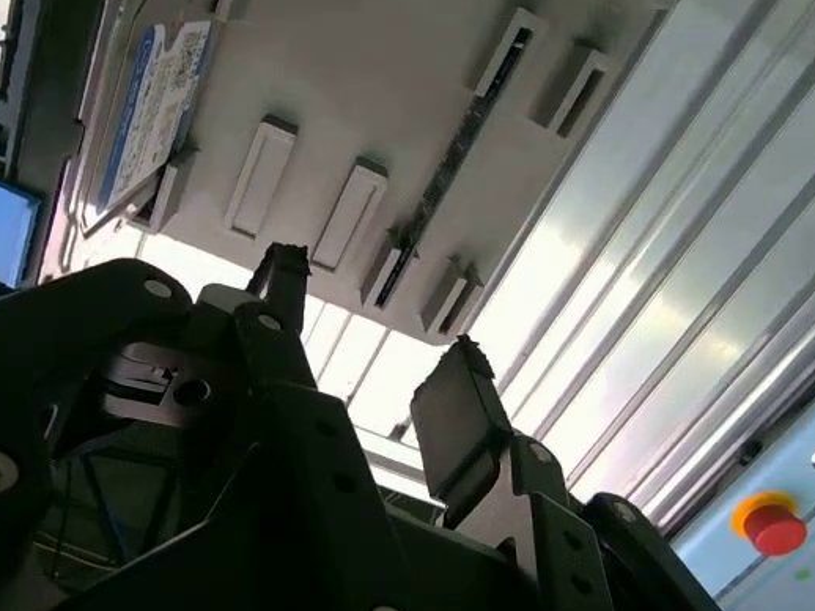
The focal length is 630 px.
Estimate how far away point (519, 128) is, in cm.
28.9
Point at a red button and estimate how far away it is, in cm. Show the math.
Location: (773, 531)
Edge pixels: (756, 548), (791, 513)
Apparent span = sqrt((791 - 756)^2 + (548 - 513)^2) = 49 px
Real span: about 2.7 cm
Distance = focal length * real span / apparent span = 630 * 2.7 / 49 = 34.7 cm
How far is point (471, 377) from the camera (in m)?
0.139
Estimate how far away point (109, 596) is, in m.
0.063
